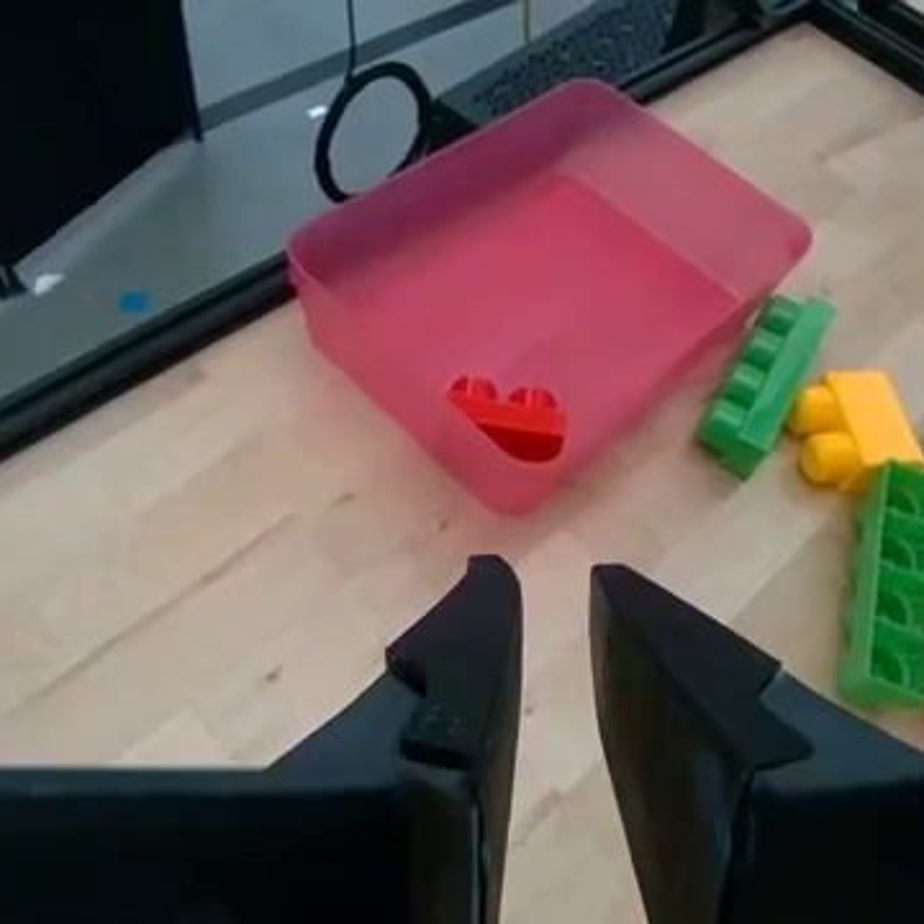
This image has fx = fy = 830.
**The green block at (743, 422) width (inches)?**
Roughly 1.5 inches

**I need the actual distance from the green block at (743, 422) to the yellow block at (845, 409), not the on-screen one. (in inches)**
Roughly 2.5 inches

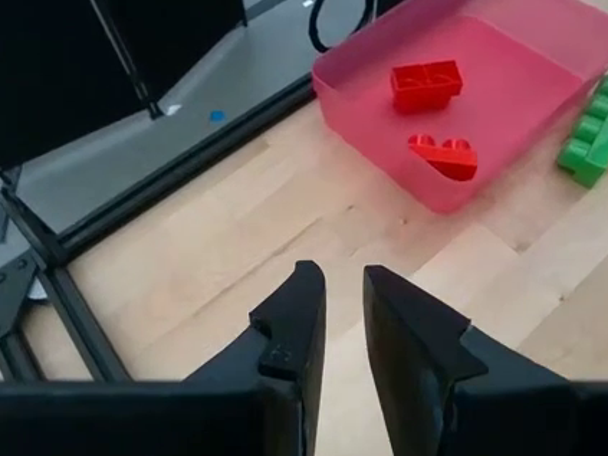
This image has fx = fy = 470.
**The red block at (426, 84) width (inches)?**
Roughly 1.8 inches

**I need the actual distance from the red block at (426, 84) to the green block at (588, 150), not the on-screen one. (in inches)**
Roughly 6.1 inches

